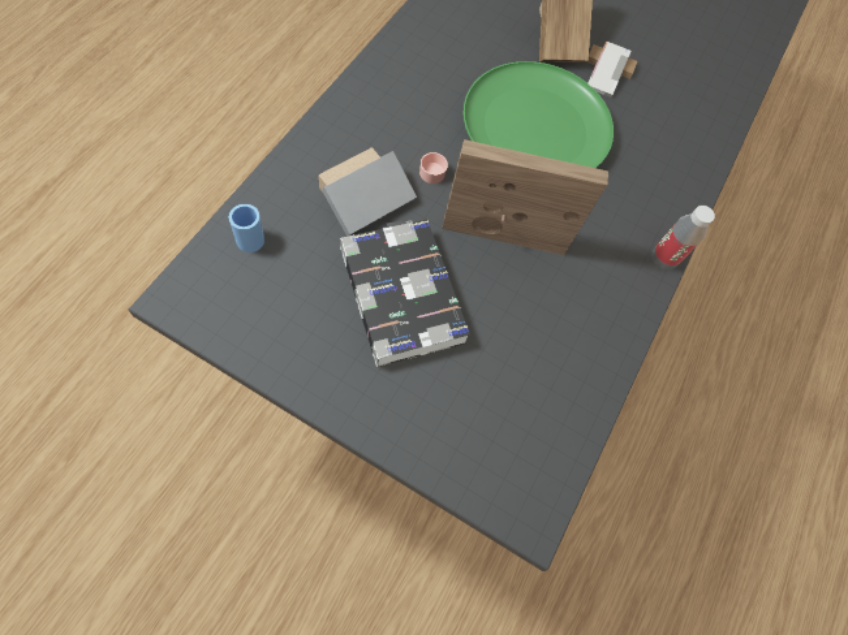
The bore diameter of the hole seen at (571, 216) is 0.024 m.
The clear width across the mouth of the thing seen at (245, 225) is 0.036 m.
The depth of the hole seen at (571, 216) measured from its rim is 0.010 m.
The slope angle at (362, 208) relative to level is 30 degrees.
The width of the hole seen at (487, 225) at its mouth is 0.050 m.
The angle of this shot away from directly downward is 25 degrees.
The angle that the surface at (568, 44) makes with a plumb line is 51 degrees.
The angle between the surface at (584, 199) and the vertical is 0 degrees.
